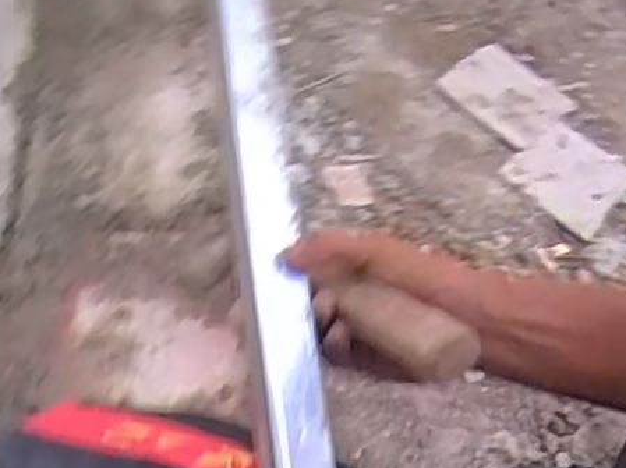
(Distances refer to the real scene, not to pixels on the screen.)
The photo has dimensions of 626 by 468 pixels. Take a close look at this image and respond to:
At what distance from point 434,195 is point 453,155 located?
83mm

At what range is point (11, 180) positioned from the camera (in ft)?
3.38

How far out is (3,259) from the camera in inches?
36.54

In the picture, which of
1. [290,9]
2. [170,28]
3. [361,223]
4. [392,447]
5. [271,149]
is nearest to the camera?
[271,149]

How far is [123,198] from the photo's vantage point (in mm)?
1045

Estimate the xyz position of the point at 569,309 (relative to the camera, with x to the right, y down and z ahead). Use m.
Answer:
(0.145, 0.043, 0.489)

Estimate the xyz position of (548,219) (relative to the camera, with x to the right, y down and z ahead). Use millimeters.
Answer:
(320, -20, 1174)

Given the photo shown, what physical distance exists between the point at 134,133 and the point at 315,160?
245 millimetres

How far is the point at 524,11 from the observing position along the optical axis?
4.591 ft

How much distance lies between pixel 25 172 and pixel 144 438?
0.59 meters

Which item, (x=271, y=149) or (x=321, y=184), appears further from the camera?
(x=321, y=184)

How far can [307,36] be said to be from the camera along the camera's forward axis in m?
1.28

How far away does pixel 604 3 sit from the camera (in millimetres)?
1473

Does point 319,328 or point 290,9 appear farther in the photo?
point 290,9

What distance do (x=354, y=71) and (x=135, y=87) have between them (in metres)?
0.32

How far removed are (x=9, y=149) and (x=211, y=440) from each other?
63.7 centimetres

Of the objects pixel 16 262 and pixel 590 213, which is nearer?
pixel 16 262

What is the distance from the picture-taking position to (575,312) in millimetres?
489

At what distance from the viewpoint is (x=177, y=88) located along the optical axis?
1165mm

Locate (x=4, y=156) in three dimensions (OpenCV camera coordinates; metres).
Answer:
(-0.380, -0.095, 1.027)

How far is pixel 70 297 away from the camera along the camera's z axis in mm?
921

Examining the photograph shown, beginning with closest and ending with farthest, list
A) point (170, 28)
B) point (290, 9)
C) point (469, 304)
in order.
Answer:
point (469, 304), point (170, 28), point (290, 9)

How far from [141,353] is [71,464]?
32.9 centimetres
